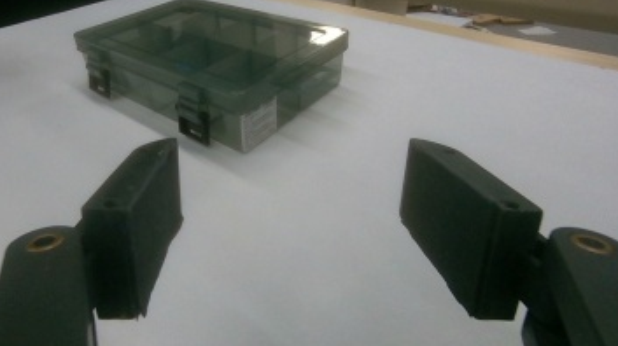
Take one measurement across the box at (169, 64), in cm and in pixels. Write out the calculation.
Actual size ≈ 21.5 cm
Opposite edges: (77, 46), (322, 96)
Apparent size = √((322 - 77)² + (96 - 46)²) = 250 px
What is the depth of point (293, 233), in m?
0.197
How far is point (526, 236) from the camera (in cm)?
6.7
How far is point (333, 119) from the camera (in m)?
0.283
